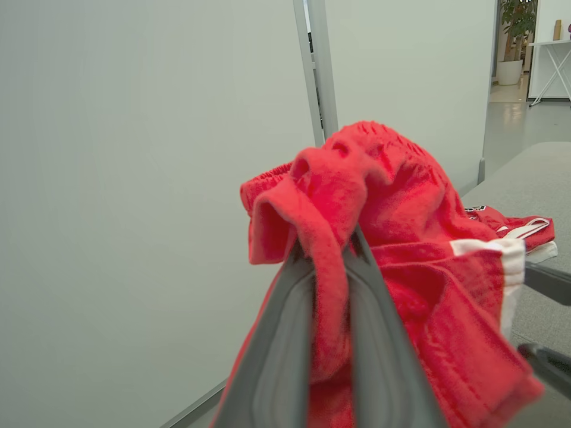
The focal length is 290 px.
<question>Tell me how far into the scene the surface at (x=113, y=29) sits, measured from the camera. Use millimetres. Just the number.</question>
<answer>443</answer>
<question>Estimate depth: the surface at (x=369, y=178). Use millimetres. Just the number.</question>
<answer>95</answer>
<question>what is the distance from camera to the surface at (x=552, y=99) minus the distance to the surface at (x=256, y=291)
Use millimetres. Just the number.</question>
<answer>2252</answer>
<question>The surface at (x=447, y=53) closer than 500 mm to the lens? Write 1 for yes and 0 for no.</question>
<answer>0</answer>
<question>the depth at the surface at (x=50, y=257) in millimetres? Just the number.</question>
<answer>490</answer>
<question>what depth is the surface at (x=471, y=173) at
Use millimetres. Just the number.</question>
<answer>1303</answer>
